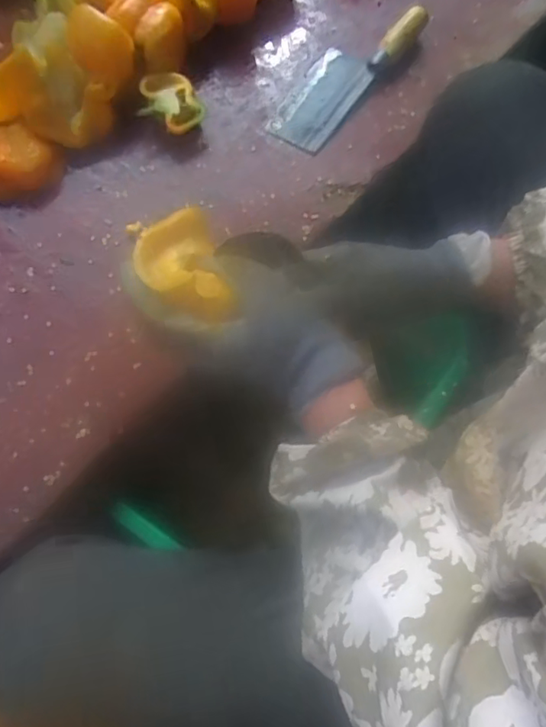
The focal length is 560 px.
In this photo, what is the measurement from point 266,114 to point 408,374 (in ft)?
1.062

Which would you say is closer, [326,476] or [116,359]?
[326,476]

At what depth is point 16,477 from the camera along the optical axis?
445 millimetres

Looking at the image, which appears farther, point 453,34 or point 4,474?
point 453,34

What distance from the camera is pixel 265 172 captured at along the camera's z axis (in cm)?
58.5

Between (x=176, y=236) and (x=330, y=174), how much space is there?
249 millimetres

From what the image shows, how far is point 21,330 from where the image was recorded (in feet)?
1.629

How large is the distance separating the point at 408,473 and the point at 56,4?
2.011ft

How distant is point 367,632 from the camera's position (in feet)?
0.911

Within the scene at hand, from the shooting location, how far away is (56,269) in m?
0.524

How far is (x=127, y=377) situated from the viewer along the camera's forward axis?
489 mm

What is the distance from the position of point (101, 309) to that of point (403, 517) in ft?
1.091

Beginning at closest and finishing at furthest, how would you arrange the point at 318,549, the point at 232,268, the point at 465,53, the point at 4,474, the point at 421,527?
the point at 421,527 < the point at 318,549 < the point at 232,268 < the point at 4,474 < the point at 465,53

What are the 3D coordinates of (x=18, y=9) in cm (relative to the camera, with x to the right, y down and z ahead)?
(-29.5, -41.1, 64.2)

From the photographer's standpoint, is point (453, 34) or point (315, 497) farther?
point (453, 34)

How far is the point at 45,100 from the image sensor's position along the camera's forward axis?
544mm

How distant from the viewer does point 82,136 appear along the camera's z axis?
56.9cm

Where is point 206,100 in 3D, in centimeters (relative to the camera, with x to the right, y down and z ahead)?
(-7.4, -29.3, 62.3)

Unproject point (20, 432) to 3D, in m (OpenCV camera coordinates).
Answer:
(-0.210, 0.058, 0.460)

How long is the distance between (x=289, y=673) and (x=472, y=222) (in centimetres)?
45.3

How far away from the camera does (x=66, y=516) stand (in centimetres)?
44.8

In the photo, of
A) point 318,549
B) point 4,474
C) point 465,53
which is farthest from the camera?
point 465,53

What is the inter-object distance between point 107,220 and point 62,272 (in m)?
0.068
